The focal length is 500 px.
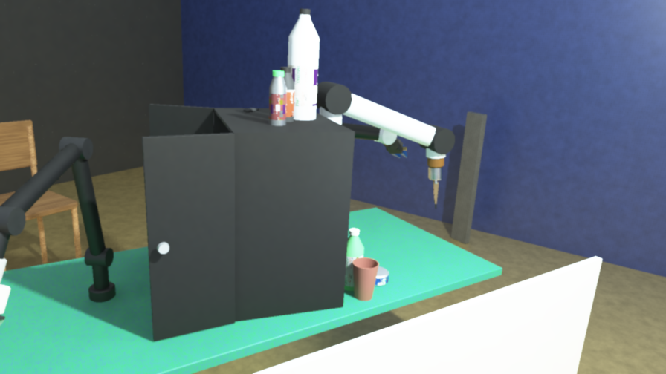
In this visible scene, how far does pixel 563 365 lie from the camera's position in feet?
5.051

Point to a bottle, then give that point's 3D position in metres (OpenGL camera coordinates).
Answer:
(304, 66), at (-0.082, 0.345, -1.420)

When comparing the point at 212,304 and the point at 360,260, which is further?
the point at 360,260

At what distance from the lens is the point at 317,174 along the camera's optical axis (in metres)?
1.318

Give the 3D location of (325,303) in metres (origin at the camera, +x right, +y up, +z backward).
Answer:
(-0.020, -0.337, -1.443)

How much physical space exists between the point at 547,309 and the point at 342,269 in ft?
1.914

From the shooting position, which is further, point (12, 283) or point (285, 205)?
point (12, 283)

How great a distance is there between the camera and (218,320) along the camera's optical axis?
1.325m

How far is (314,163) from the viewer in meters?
1.306

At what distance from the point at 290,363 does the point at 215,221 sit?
45.1cm

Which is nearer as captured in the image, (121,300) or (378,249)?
(121,300)

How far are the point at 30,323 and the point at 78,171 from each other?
0.424 metres

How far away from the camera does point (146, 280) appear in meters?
1.559

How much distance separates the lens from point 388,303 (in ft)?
4.947

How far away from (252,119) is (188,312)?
1.836 ft

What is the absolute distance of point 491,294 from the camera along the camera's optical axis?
48.81 inches

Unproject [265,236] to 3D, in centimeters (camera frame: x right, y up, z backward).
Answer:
(-17.8, -13.1, -132.0)

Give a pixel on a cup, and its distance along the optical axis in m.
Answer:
[364,277], 1.478 m

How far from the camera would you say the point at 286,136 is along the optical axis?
126.1cm
